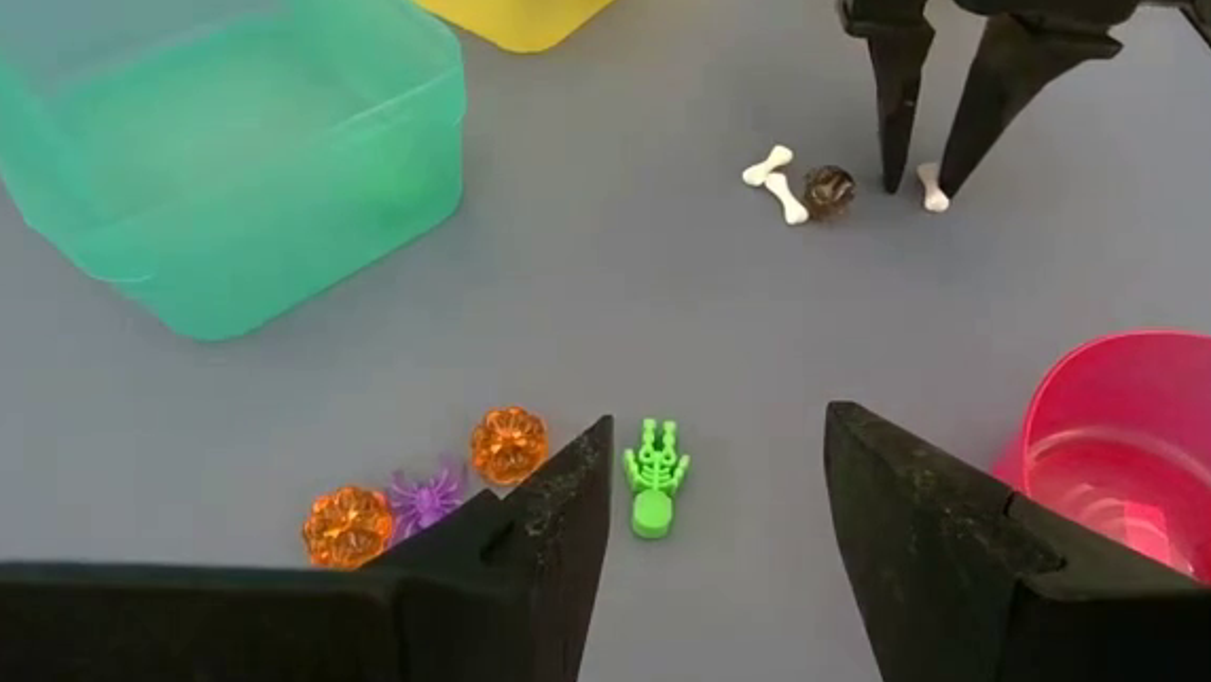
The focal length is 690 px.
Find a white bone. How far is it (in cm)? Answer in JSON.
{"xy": [782, 157], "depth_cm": 28.7}
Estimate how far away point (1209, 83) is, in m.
0.349
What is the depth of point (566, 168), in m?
0.282
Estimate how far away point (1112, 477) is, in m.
0.220
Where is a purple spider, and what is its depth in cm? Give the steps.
Location: (424, 500)
Edges: (391, 508), (460, 496)
Size in the image = sqrt((460 - 391)**2 + (508 - 496)**2) = 70 px
Real size ~ 2.0 cm
Depth = focal length * real size / size in the image = 690 * 2.0 / 70 = 19.7 cm
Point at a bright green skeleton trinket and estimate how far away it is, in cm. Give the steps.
Location: (659, 467)
Edges: (651, 419), (665, 535)
Size in the image = sqrt((665 - 651)**2 + (535 - 419)**2) = 117 px
Real size ~ 3.5 cm
Depth = focal length * real size / size in the image = 690 * 3.5 / 117 = 20.6 cm
